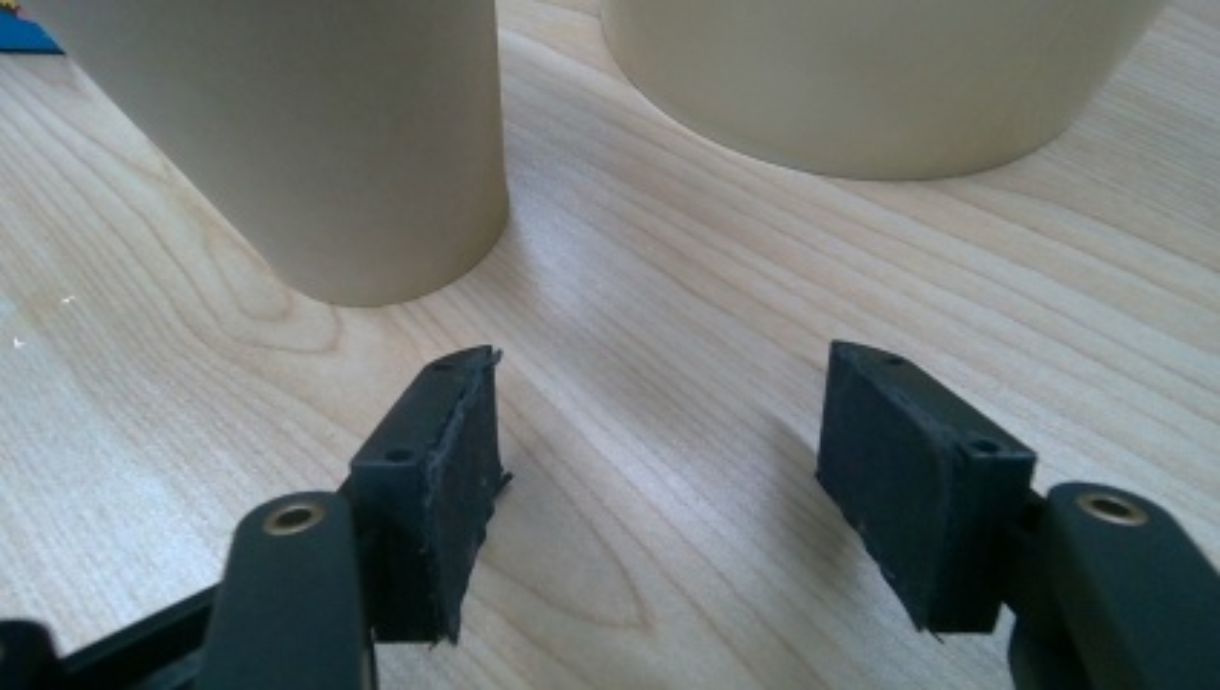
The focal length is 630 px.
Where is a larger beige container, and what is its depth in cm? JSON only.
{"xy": [879, 90], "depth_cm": 12.5}
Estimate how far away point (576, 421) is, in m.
0.113
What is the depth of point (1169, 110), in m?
0.156
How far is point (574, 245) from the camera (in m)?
0.134
